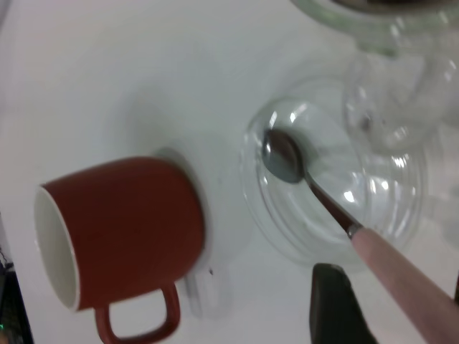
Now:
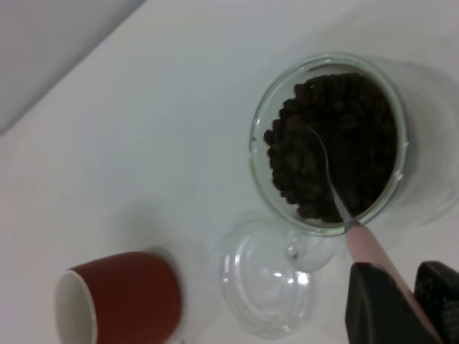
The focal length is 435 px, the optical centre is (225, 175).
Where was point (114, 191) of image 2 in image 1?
[107, 82]
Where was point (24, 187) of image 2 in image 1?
[20, 99]
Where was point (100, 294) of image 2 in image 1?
[77, 218]
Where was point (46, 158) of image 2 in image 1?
[33, 56]
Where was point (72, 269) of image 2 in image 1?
[44, 186]
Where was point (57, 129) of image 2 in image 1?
[36, 15]
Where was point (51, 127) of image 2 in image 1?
[30, 15]
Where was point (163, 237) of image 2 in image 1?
[173, 134]
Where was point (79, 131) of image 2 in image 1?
[57, 9]
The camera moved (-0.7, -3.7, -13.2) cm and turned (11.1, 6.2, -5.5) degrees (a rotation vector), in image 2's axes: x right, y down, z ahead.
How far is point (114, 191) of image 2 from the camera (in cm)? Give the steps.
Match in image 1: (107, 82)
Lens distortion: small
Corrected for the turn = (107, 82) rotated by (-11.1, -6.2, 5.5) degrees = (64, 153)
Disparity in x = 64 − 114 = -50 px
Pixels from centre = 64 − 225 = -161 px
Depth = (focal length × move right − pixels from centre × move ahead) / disparity = (435 × (-0.7) − (-161) × (-13.2)) / (-50) = (-304.5 − 2125.2) / (-50) = -2429.7 / (-50) = 48.6 cm
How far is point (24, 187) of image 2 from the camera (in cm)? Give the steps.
Match in image 1: (20, 99)
Lens distortion: small
Corrected for the turn = (20, 99) rotated by (-11.1, -6.2, 5.5) degrees = (-31, 160)
Disparity in x = -31 − 24 = -55 px
Pixels from centre = -31 − 225 = -256 px
Depth = (focal length × move right − pixels from centre × move ahead) / disparity = (435 × (-0.7) − (-256) × (-13.2)) / (-55) = (-304.5 − 3379.2) / (-55) = -3683.7 / (-55) = 67.0 cm
